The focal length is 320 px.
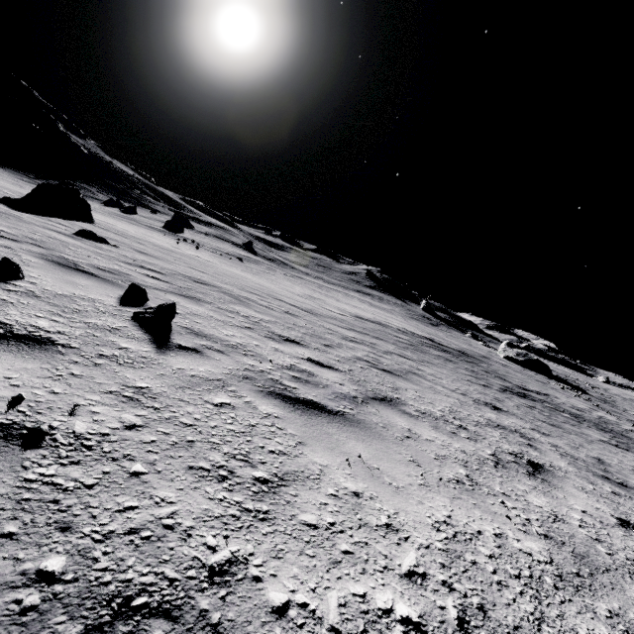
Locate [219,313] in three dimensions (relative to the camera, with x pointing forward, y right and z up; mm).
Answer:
(5770, -1776, 63)

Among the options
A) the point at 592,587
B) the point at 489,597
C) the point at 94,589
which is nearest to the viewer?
the point at 94,589

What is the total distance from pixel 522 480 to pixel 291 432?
2.85m

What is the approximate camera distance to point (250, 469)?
181 centimetres

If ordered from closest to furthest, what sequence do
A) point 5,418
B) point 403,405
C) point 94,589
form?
point 94,589, point 5,418, point 403,405

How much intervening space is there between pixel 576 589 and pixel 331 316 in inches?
487

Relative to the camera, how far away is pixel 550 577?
1933 millimetres

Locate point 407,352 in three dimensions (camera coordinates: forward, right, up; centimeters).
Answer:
(1252, 358, -139)

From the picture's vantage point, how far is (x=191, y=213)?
63.9 metres

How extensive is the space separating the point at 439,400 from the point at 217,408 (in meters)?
4.95

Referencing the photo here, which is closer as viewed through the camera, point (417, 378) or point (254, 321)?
point (254, 321)

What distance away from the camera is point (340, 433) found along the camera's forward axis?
2801 mm

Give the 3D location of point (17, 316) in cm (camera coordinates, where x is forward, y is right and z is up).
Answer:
(250, -236, 0)

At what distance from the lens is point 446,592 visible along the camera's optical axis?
1.48 m

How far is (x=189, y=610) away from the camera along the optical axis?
3.24 feet

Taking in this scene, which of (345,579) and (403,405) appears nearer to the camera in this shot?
(345,579)

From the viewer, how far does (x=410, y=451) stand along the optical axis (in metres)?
3.05

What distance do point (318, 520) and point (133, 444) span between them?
3.36ft

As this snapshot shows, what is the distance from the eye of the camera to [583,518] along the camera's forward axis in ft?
10.3

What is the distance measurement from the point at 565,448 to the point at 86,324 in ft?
28.0

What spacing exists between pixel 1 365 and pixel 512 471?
478 centimetres

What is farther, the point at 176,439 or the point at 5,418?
the point at 176,439

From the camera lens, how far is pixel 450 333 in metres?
50.5
